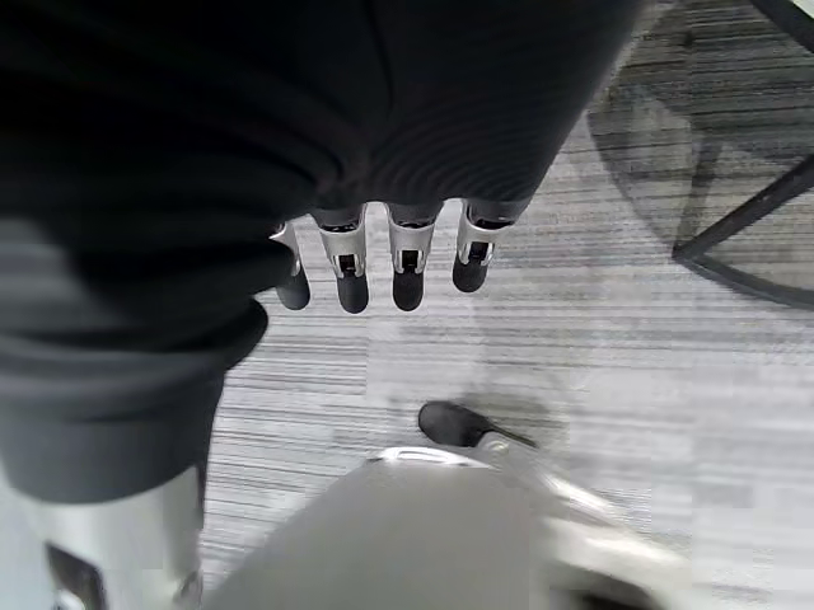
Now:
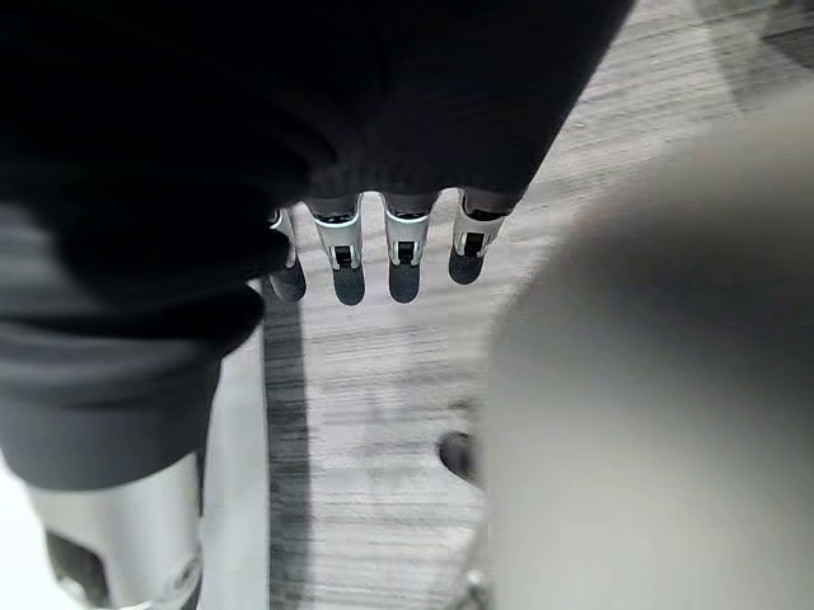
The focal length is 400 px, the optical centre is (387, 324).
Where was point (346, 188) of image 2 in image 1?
on the gripper
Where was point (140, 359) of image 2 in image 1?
on the gripper
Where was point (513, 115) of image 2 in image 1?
on the gripper
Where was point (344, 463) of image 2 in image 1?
hidden
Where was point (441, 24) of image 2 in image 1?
on the gripper
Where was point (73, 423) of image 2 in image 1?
on the gripper
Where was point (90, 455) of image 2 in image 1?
on the gripper
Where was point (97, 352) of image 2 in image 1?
on the gripper
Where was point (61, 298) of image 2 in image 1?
on the gripper
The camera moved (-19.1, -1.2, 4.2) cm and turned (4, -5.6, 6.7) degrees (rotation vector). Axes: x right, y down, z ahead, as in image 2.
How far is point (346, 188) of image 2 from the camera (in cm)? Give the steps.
In image 1: it moves with the camera, so can't triangulate
Estimated depth ≈ 8.1 cm
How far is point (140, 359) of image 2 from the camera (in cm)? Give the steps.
In image 1: it moves with the camera, so can't triangulate
Estimated depth ≈ 5.2 cm
